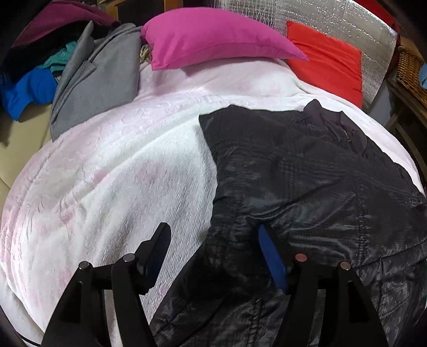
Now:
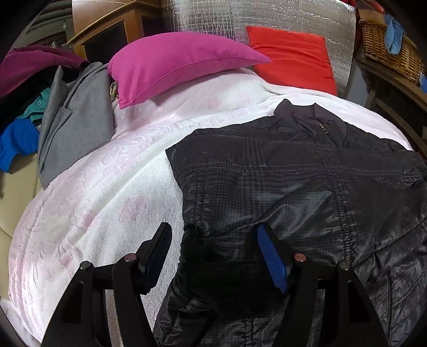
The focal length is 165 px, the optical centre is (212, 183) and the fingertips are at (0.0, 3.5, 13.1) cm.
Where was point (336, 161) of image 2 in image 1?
[360, 168]
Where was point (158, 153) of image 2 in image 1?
[184, 121]
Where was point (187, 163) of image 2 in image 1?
[230, 134]
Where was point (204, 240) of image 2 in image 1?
[240, 217]
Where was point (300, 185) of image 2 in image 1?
[331, 181]
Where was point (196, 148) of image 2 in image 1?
[238, 121]
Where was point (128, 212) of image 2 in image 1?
[146, 174]
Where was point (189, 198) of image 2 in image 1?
[230, 169]
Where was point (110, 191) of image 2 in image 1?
[128, 150]
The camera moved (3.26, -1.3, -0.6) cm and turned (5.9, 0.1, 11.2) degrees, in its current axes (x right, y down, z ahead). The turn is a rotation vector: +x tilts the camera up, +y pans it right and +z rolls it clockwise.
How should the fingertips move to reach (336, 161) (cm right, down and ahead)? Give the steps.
Match in image 1: (360, 168)
Lens distortion: too large to triangulate
Depth by eye ≈ 15.1 cm
Right of the camera ≈ 14.4 cm
Down from the camera ≈ -2.6 cm
From the fingertips = (right, down, depth) − fingertips = (14.4, -2.6, 15.1) − (0.0, 3.5, 13.1) = (14.4, -6.1, 2.0) cm
Between the fingers? no
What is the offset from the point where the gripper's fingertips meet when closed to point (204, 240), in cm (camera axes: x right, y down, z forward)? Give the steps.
Match in image 1: (240, 217)
Lens distortion: small
Without the rotation = (240, 217) rotated by (-5.9, -0.1, -11.2) degrees = (248, 229)
Shift in x = 248 − 204 = 44 px
Pixels from centre = 248 − 212 = 36 px
Depth = (focal length × move right − pixels from centre × move ahead) ÷ shift = (165 × 3.26 − 36 × (-0.6)) ÷ 44 = (537.9 − (-21.6)) ÷ 44 = 559.5 ÷ 44 = 12.7 cm
Right of the camera ≈ -0.7 cm
Down from the camera ≈ 4.6 cm
From the fingertips = (right, down, depth) − fingertips = (-0.7, 4.6, 12.7) − (0.0, 3.5, 13.1) = (-0.7, 1.1, -0.4) cm
Between the fingers? yes
